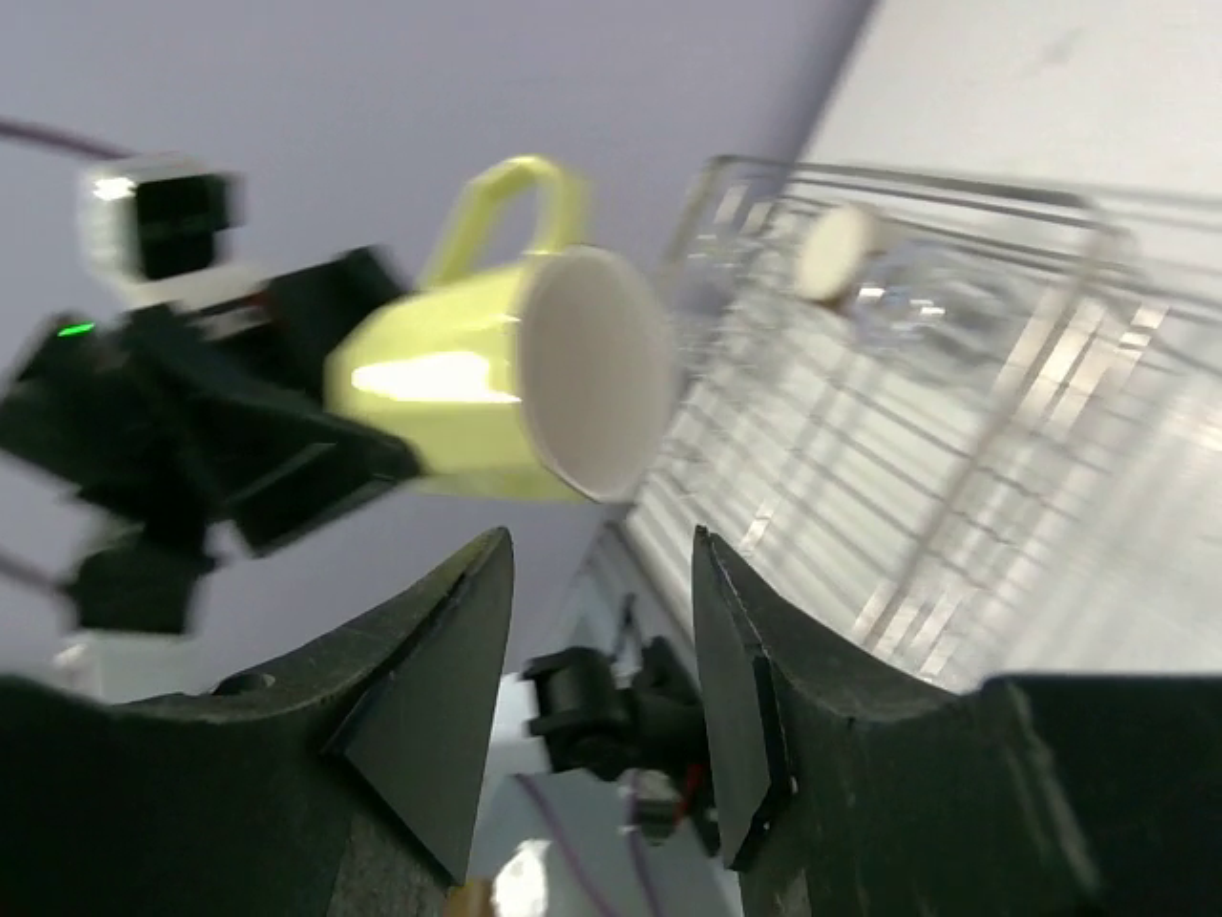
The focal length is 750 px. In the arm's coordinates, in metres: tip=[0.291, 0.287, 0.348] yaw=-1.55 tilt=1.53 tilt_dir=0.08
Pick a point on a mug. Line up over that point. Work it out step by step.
Mug: pixel (510, 375)
Going straight down, the gripper lands: right of the image
Gap right in the image: about -0.037 m
Gap up in the image: about 0.068 m
Image right, in the arm's axes = (cos(yaw), sin(yaw)) = (cos(-1.55), sin(-1.55)) = (0.021, -1.000)
Image up, in the arm's axes = (-sin(yaw), cos(yaw)) = (1.000, 0.021)
Move = gap right * image right + gap up * image up = -0.037 * (0.021, -1.000) + 0.068 * (1.000, 0.021) = (0.067, 0.038) m
Target = tip + move = (0.291, 0.287) + (0.067, 0.038) = (0.358, 0.325) m
Length of the move = sqrt(0.067^2 + 0.038^2) = 0.077 m
Already lined up (within 0.02 m)? 0.077 >= 0.02, so no
